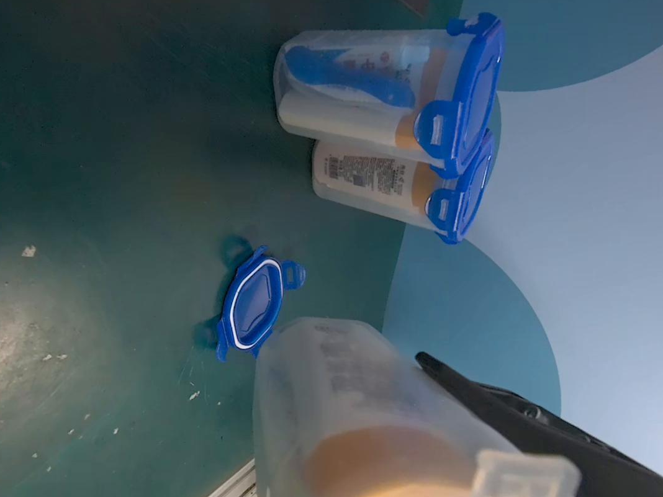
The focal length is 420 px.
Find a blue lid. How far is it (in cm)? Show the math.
Location: (262, 280)
Edges: (217, 358), (279, 262)
Size in the image = √((279 − 217)² + (358 − 262)²) = 114 px
Physical size ≈ 9.9 cm
Depth = focal length × physical size / size in the image = 420 × 9.9 / 114 = 36.5 cm
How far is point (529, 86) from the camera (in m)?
0.616
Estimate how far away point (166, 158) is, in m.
0.257
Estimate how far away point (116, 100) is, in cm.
21.9
